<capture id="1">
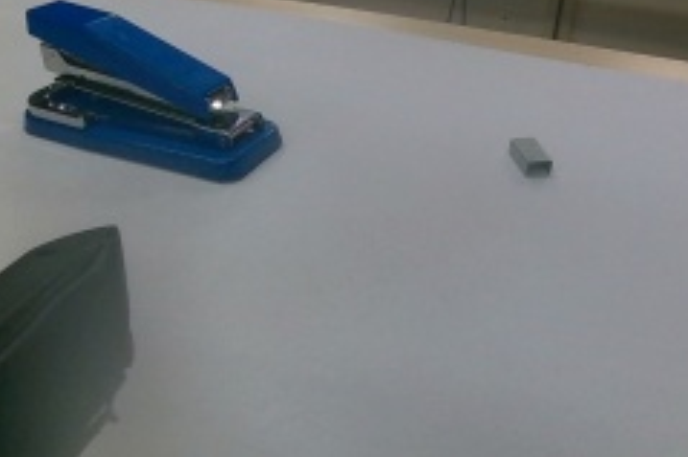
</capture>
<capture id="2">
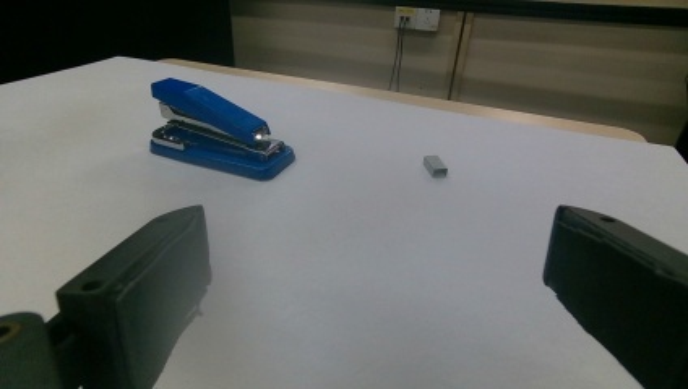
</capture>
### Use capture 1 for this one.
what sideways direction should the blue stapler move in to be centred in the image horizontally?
right

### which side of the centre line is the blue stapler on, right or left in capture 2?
left

